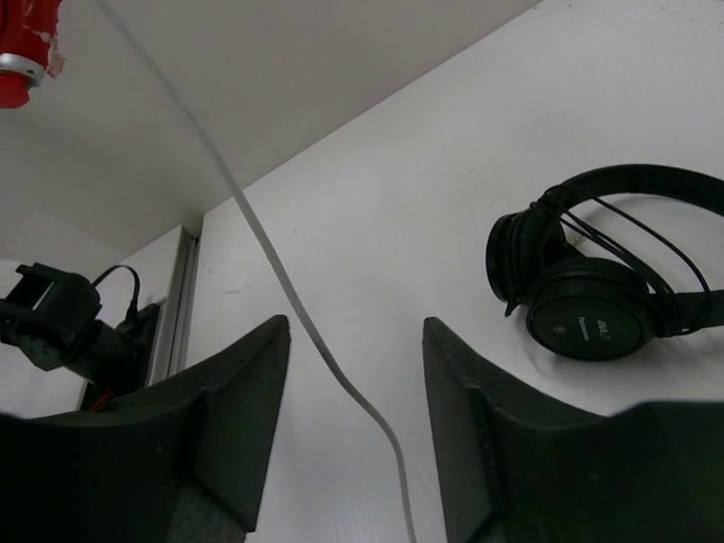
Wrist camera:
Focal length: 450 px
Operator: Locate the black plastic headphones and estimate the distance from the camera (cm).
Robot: 588,317, 25 cm
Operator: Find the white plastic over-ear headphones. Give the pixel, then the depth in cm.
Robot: I can't spot any white plastic over-ear headphones.
